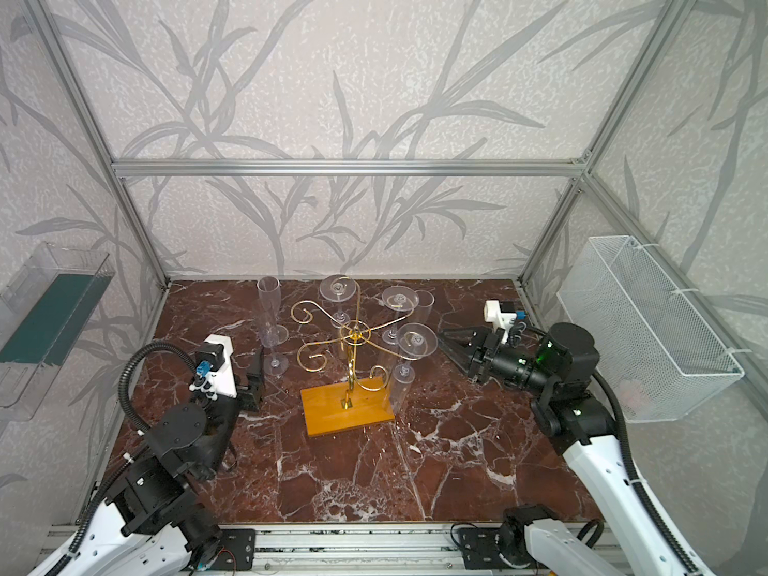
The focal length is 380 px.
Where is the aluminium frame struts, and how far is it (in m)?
(124, 169), 0.960 m
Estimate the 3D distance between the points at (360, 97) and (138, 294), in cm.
82.8
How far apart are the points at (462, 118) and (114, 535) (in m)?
1.02
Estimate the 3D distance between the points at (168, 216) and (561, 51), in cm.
103.0
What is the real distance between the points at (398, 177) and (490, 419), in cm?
66.1
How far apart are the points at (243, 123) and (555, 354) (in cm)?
81.5
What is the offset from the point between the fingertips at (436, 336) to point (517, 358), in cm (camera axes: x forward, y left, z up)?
-7.6, -10.7, -2.9
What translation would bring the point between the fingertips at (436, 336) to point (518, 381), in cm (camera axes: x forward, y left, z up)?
-7.9, -10.7, -6.4
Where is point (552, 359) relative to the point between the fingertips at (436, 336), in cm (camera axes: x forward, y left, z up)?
-13.2, -12.8, -2.4
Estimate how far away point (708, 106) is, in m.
0.69
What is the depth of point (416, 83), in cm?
84.1
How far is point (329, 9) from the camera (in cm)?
73.8
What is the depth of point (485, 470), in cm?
85.4
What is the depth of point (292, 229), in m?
1.14
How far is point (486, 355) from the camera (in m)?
0.59
